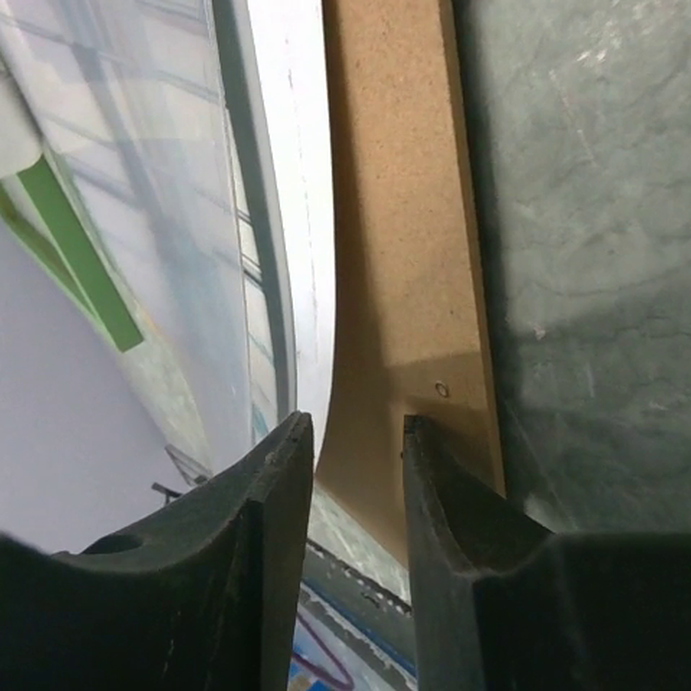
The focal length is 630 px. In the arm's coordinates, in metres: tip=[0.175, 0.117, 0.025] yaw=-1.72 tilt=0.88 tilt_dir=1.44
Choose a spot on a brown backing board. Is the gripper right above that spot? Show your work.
Brown backing board: pixel (413, 367)
Spot straight below the gripper: (392, 397)
Offset right in the picture ≈ 0.006 m
Offset up in the picture ≈ 0.018 m
Picture right, in the arm's axes = (cos(yaw), sin(yaw)) = (cos(-1.72), sin(-1.72)) = (-0.149, -0.989)
Picture up, in the arm's axes = (-sin(yaw), cos(yaw)) = (0.989, -0.149)
Move = offset right * picture right + offset up * picture up = 0.006 * (-0.149, -0.989) + 0.018 * (0.989, -0.149) = (0.017, -0.009) m
Target = tip + move = (0.175, 0.117) + (0.017, -0.009) = (0.192, 0.108) m
Distance to move = sqrt(0.017^2 + (-0.009)^2) = 0.019 m
Lined up (within 0.02 m)? 0.019 < 0.02, so yes
